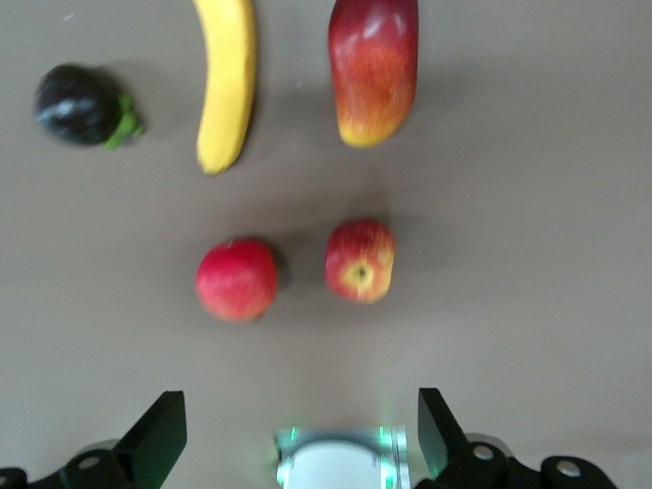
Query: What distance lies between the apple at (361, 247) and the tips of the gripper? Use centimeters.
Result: 19.5cm
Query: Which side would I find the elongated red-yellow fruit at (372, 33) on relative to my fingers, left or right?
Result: right
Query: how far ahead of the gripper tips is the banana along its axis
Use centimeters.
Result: 12.7cm
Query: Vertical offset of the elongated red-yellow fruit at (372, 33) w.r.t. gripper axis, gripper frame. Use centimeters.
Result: up 19.2cm
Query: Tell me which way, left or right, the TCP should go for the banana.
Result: left
